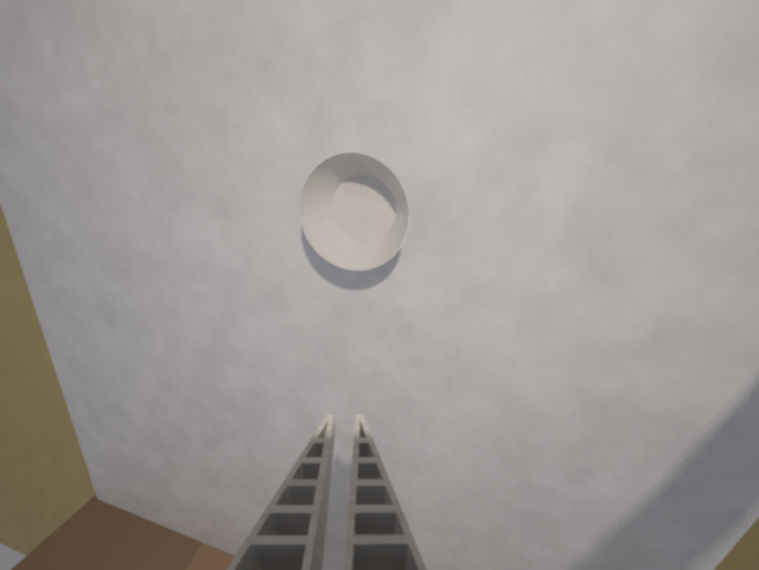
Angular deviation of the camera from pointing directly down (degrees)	25
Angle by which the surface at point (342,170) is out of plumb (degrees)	31
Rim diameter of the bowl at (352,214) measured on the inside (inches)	4
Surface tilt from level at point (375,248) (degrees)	58
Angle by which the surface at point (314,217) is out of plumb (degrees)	30
